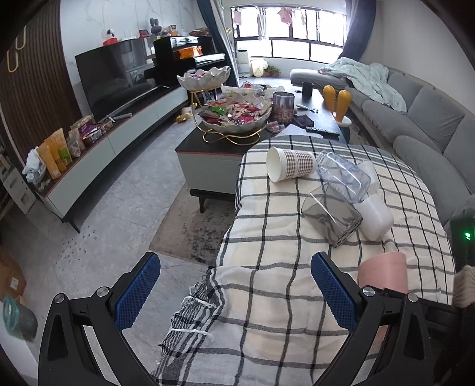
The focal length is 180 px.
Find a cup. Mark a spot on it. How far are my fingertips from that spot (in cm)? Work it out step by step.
Where the fingertips would meet: pixel (235, 249), depth ~ 13.1 cm
Cup: pixel (286, 164), depth ~ 34.1 cm
Ahead = object depth - fingertip depth = 34.1 - 13.1 = 21.0 cm
Right of the fingertips ~ 9.8 cm
Down from the fingertips ~ -10.8 cm
Total distance = sqrt(ahead**2 + right**2 + down**2) = sqrt(21.0**2 + 9.8**2 + (-10.8)**2) = 25.6 cm
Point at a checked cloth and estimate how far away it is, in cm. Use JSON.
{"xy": [258, 322], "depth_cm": 20.9}
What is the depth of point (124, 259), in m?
0.822
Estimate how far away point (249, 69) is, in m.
3.793
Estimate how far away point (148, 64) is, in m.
1.585
